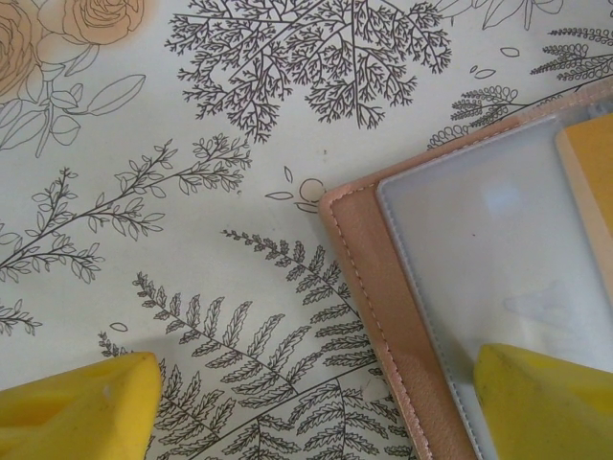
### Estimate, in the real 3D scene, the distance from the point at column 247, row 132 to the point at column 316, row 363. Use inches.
2.7 inches

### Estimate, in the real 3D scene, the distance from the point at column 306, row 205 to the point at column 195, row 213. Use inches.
1.3 inches

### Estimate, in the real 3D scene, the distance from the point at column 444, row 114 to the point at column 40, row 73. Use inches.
4.9 inches

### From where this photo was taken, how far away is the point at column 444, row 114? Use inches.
4.3 inches

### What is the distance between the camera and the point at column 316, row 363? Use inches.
4.1 inches

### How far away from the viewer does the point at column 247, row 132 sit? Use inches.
4.4 inches

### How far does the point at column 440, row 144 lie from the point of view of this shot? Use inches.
4.3 inches

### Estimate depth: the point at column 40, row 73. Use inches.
4.6 inches

